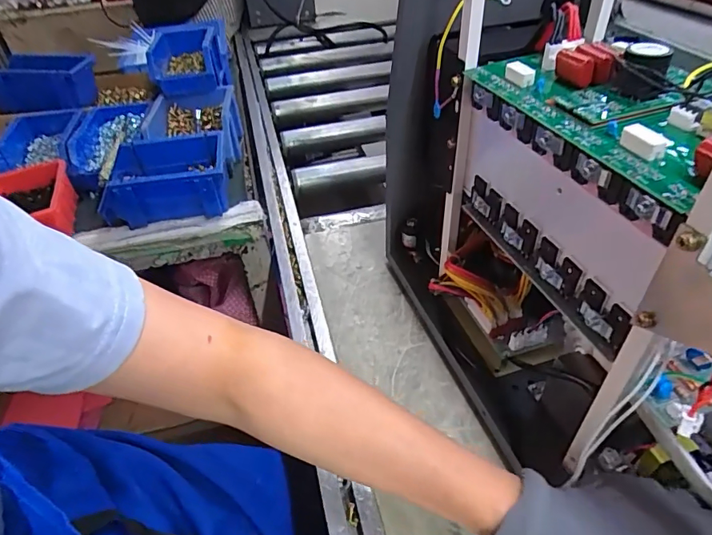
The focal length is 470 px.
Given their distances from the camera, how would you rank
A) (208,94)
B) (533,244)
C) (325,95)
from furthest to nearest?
(325,95) → (208,94) → (533,244)

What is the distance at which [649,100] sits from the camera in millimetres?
280

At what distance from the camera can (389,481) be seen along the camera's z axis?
11.39 inches

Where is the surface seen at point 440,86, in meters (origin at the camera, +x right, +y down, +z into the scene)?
(0.070, -0.150, 0.385)

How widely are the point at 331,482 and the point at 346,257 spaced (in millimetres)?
274

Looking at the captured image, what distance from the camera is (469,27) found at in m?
0.37

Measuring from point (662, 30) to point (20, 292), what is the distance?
162.0 cm

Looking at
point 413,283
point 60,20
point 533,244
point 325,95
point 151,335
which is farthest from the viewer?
point 60,20

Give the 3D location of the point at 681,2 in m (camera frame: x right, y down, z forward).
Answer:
(0.880, -0.716, 1.262)

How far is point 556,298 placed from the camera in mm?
325

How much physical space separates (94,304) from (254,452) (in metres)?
0.35

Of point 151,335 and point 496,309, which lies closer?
point 151,335

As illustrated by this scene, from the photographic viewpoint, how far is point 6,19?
1.64 metres

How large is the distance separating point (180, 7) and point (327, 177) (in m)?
0.80

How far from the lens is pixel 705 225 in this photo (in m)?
0.21

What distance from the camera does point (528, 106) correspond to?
305 millimetres

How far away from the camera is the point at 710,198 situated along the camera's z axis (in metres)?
0.20

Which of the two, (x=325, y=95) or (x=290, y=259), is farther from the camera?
(x=325, y=95)

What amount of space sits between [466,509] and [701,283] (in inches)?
6.78

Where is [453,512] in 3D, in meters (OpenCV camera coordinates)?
(0.057, 0.144, 0.274)

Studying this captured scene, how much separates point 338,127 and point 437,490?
714 millimetres

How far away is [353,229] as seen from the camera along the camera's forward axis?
62.4cm
